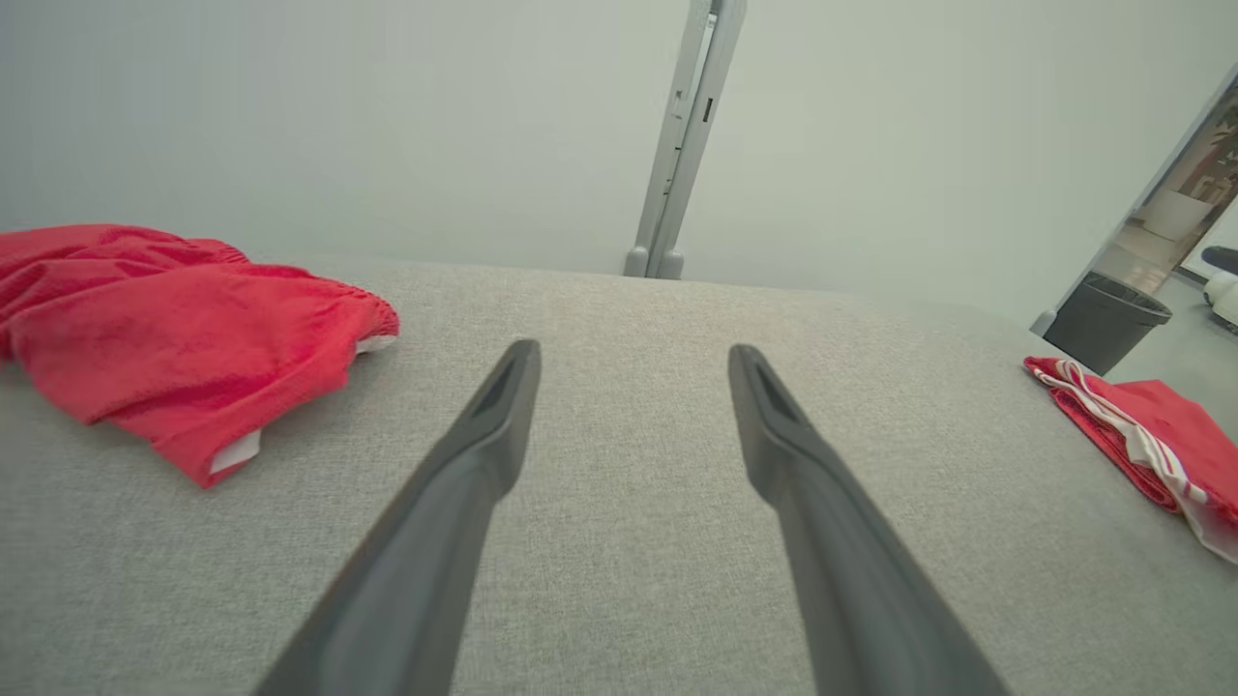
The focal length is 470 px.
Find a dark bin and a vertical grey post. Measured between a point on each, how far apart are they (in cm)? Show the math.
Dark bin: at (1103, 324), depth: about 108.1 cm
Vertical grey post: at (682, 145), depth: about 77.0 cm
Offset in the image plane: about 110.2 cm
Depth offset = 108.1 - 77.0 = 31.1 cm
Total distance = sqrt(offset in the image plane^2 + depth offset^2) = sqrt(110.2^2 + 31.1^2) = 114.5 cm
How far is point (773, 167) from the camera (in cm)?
81.9
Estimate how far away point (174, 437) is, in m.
0.201
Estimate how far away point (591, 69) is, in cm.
67.4
